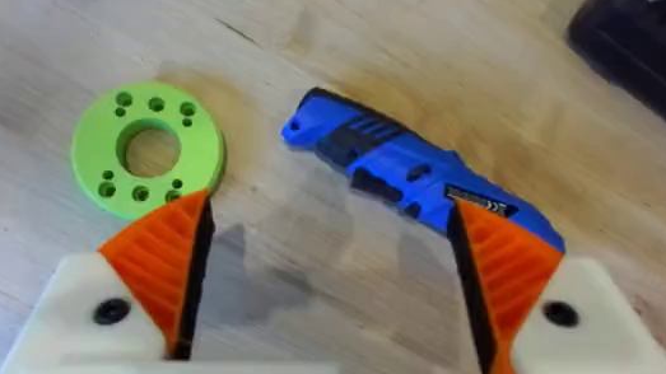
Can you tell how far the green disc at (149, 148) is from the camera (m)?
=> Roughly 0.304 metres
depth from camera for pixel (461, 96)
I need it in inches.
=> Roughly 14.2 inches
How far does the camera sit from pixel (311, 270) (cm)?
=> Roughly 31.2 centimetres
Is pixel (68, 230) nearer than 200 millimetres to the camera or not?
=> No
